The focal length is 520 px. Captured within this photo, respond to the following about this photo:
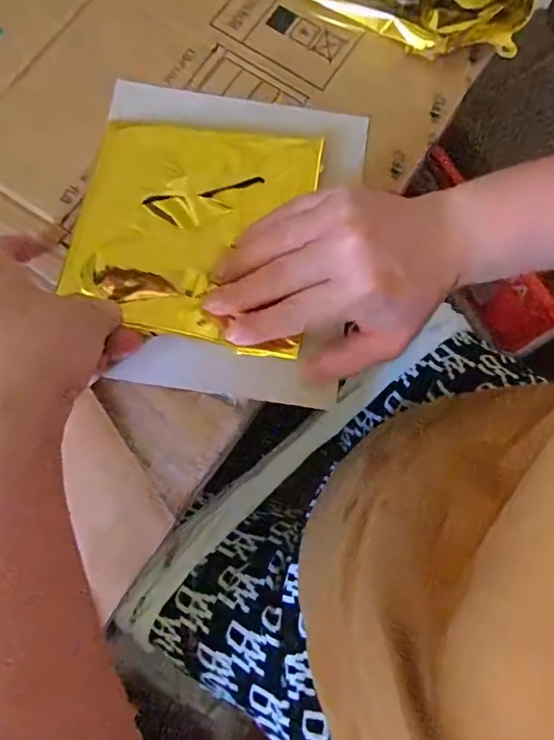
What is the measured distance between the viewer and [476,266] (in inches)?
11.18

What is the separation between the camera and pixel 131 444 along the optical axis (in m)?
0.291

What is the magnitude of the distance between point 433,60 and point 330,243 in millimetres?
183

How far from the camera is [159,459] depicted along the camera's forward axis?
0.290m

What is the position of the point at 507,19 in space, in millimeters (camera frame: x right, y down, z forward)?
(155, -236, 351)

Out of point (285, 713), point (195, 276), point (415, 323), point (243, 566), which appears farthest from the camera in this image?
point (243, 566)

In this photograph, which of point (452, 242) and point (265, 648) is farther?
point (265, 648)

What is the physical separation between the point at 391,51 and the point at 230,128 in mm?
124

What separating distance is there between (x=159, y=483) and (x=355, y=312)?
14.0 cm

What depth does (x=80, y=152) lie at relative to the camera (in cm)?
32.5

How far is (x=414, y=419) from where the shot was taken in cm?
36.6

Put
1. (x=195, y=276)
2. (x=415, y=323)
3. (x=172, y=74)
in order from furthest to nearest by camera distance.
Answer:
1. (x=172, y=74)
2. (x=195, y=276)
3. (x=415, y=323)

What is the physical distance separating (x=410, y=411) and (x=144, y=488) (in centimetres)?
19.5

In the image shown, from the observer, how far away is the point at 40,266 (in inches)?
12.01

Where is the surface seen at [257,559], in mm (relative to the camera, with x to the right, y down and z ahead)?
(-18, 169, 466)

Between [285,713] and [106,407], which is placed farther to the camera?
[285,713]

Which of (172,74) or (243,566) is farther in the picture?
(243,566)

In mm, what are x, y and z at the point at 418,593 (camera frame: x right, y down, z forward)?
(72, 113, 264)

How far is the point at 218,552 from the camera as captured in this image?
477mm

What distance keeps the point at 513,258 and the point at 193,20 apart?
262 millimetres

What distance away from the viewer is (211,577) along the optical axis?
0.460 m

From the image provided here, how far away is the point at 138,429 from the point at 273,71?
24.8 centimetres

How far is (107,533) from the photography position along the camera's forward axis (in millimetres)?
268
